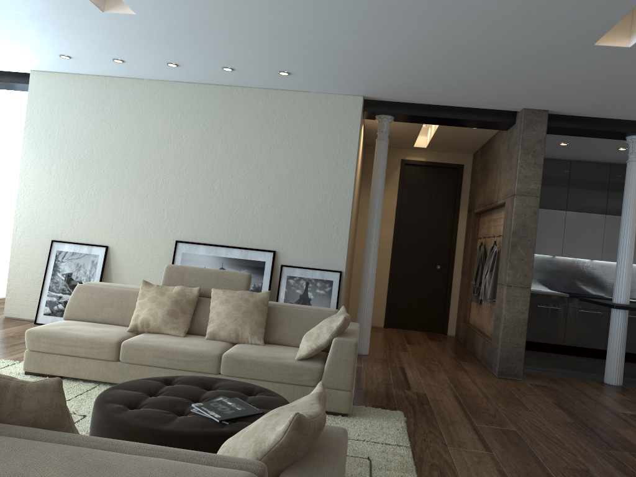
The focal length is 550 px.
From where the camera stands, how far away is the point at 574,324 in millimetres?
8189

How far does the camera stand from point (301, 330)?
462 cm

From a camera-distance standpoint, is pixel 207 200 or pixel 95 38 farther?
pixel 207 200

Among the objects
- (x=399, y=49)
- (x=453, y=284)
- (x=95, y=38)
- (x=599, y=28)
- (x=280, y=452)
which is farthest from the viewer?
(x=453, y=284)

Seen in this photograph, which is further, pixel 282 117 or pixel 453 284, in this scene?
pixel 453 284

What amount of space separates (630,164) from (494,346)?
8.73ft

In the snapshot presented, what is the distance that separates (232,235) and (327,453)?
15.6 ft

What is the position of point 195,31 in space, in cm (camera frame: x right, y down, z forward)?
(-107, -180, 481)

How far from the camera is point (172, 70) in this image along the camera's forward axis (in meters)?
6.05

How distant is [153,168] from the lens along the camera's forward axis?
648 cm

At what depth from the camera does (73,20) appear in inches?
191

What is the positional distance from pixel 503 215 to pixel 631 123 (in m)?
1.74

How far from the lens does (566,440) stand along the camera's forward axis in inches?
161

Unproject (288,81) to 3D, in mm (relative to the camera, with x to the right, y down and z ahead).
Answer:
(-321, -1714, 5998)

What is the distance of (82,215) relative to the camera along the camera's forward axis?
6.54m

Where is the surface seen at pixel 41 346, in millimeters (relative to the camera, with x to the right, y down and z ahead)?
(-2124, 834, 4237)

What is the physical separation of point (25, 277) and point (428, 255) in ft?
19.4

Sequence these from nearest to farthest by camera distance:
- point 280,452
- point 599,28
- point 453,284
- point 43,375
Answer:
1. point 280,452
2. point 599,28
3. point 43,375
4. point 453,284

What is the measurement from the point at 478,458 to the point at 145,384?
2.13 meters

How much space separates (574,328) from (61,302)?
7040 millimetres

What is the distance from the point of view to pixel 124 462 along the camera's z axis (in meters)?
1.30

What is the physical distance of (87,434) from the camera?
321 centimetres

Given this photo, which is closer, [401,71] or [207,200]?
[401,71]
